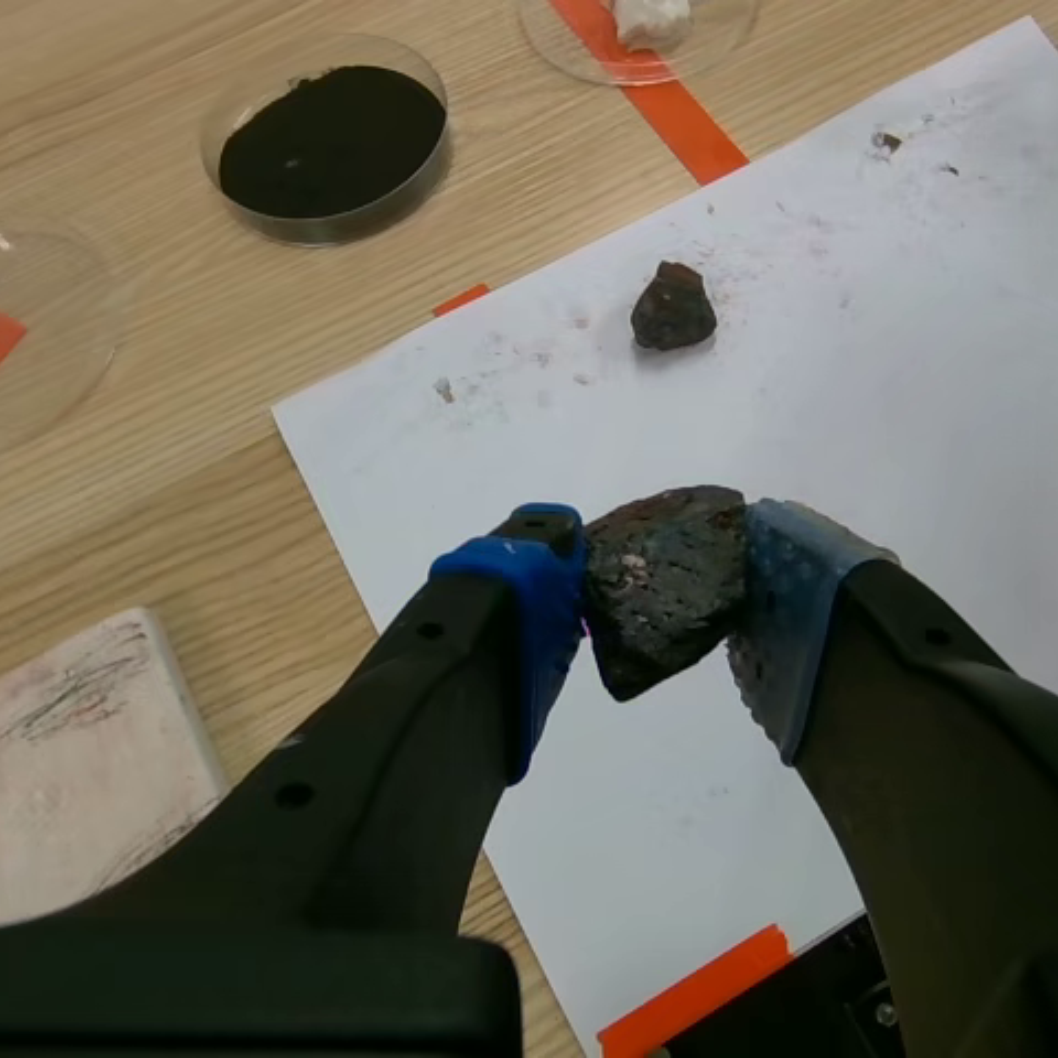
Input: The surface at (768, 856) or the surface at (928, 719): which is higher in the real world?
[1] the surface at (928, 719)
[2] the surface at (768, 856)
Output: 1
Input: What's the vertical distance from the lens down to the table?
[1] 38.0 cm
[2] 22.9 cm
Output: 2
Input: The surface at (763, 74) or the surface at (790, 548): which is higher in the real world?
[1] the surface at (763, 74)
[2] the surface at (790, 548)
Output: 2
